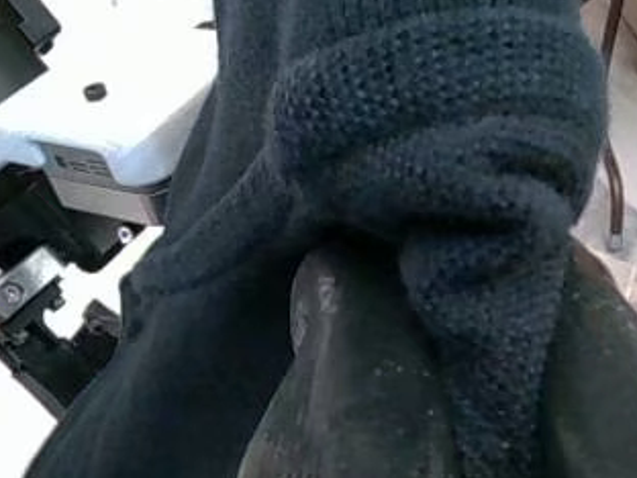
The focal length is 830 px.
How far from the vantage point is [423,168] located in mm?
63

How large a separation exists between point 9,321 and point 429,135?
217mm

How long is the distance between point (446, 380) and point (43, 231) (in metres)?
0.211

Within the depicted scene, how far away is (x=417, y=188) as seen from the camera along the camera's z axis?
0.063 meters

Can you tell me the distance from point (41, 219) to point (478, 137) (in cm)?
20.7

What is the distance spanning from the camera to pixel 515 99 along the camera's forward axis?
64 mm

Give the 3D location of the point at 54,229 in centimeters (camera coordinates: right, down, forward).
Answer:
(-7.8, -0.2, 25.1)

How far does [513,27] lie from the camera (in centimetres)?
6.5

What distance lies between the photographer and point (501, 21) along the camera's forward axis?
0.214 feet

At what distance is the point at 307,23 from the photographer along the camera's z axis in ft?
0.241

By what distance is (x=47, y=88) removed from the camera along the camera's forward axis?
0.737 feet

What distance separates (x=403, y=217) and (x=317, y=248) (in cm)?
1.6

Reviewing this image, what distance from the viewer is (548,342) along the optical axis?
0.061 metres

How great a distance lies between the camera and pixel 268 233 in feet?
0.297

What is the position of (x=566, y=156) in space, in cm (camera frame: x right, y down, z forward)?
(1.9, -0.6, 6.4)

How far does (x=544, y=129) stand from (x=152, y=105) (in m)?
0.150

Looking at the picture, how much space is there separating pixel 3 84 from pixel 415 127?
22.2cm

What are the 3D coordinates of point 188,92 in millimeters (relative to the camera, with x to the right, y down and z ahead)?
(-30, -34, 199)
